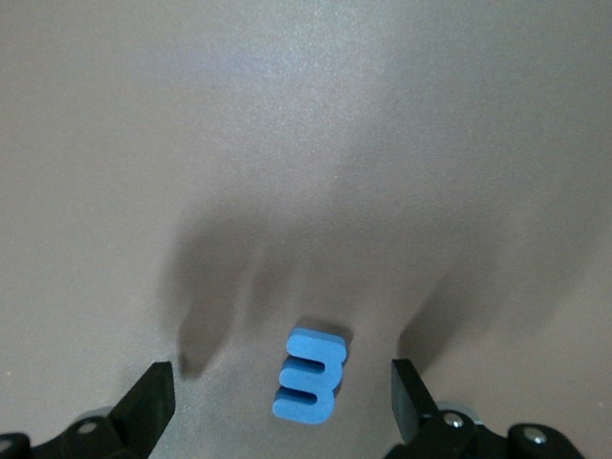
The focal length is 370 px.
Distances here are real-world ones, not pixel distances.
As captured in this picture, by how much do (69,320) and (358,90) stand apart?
0.151 m

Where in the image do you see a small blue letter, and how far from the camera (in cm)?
[309,378], 14.4 cm

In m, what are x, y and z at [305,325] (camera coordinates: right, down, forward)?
(-0.001, 0.039, 0.151)

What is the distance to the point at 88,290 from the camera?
15.3 centimetres

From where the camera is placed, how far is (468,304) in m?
0.148

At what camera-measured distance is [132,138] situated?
0.472 ft

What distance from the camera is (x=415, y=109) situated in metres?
0.139

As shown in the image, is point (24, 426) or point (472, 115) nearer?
point (472, 115)

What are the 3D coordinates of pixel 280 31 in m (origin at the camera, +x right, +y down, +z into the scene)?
(-0.010, -0.075, 0.137)

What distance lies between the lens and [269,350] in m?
0.153

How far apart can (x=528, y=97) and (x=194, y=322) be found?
0.157 meters

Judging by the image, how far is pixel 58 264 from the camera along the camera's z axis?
152mm

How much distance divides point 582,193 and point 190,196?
0.499ft

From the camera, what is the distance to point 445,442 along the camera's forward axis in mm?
94

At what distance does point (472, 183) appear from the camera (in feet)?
0.465

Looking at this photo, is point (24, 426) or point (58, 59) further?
point (24, 426)

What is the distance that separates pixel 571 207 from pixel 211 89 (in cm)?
14.6
